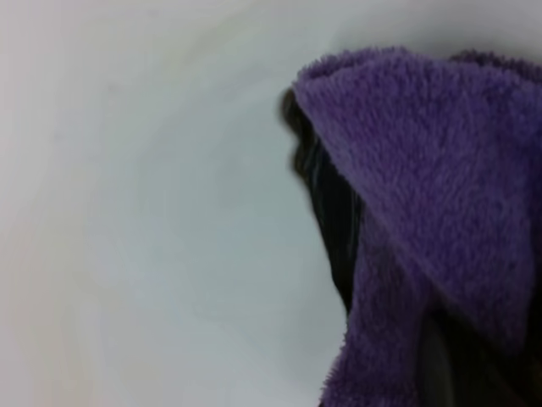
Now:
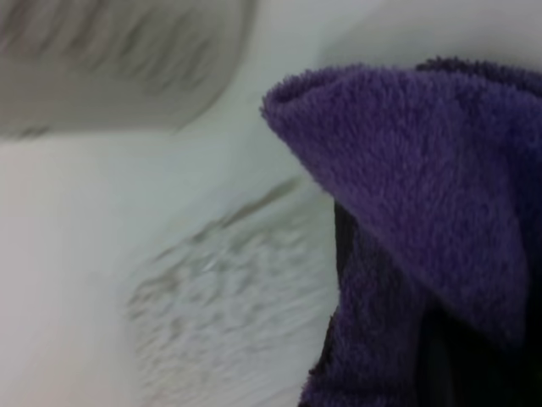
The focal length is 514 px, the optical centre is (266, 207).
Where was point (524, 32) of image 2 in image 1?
out of view
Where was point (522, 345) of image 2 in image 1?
on the gripper
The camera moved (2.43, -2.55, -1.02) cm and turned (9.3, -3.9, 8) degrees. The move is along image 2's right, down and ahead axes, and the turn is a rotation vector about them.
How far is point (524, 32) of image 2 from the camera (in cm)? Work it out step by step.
Match in image 1: out of view, so can't triangulate
Estimated depth ≈ 11.7 cm
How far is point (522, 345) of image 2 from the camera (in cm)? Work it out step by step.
Match in image 1: it moves with the camera, so can't triangulate
Estimated depth ≈ 10.7 cm
